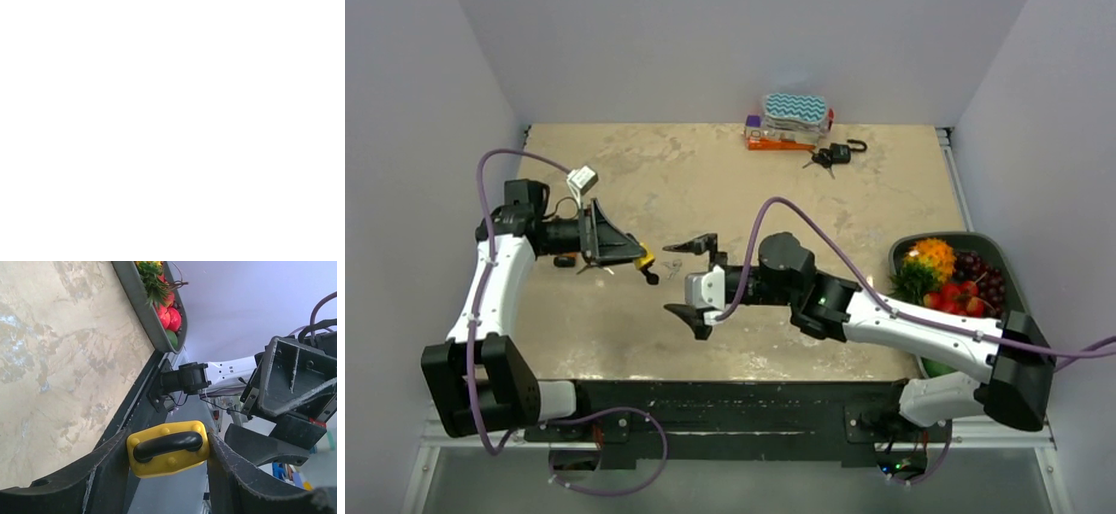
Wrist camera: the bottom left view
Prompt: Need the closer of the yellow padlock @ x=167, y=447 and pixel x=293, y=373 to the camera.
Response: The yellow padlock @ x=167, y=447

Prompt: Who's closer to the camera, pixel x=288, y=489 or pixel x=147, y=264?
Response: Pixel x=288, y=489

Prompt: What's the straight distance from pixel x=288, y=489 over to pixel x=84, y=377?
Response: 43.2 cm

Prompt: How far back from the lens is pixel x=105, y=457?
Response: 9.8 cm

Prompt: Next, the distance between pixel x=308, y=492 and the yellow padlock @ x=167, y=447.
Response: 8.7 cm

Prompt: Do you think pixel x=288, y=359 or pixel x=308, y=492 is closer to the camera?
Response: Pixel x=308, y=492

